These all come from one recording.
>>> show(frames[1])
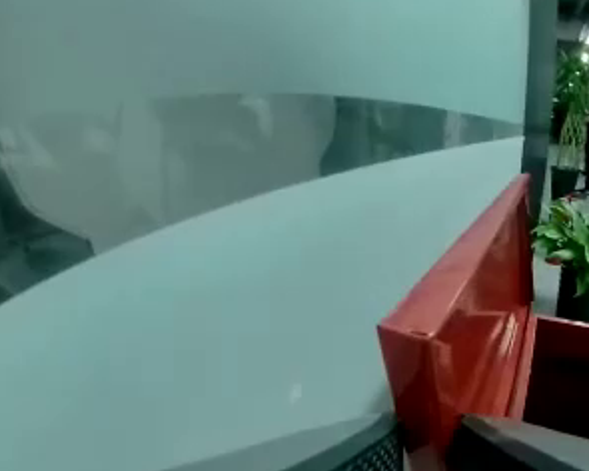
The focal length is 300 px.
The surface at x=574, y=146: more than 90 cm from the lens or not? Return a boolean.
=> True
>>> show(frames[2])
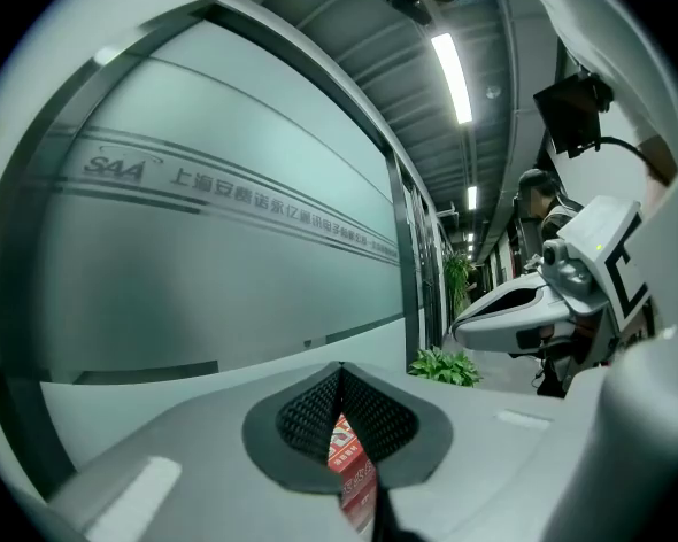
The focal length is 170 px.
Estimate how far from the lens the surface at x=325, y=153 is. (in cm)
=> 85.1 cm.
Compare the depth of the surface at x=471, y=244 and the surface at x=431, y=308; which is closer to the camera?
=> The surface at x=431, y=308.
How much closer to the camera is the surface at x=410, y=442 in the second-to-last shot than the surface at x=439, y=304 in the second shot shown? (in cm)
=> 235.9 cm.
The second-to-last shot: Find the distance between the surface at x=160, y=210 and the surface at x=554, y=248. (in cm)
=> 115.4 cm.
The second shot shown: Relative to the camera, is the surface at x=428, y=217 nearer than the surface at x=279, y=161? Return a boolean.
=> False
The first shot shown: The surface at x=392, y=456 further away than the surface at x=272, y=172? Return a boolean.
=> False
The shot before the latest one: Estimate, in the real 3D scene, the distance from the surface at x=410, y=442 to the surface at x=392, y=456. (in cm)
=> 1.1 cm.
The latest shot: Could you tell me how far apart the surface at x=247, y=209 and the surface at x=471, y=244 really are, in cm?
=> 553.7 cm.
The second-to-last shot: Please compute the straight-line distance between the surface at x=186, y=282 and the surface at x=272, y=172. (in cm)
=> 5.6 cm.
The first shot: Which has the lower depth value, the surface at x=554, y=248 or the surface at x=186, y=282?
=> The surface at x=186, y=282.
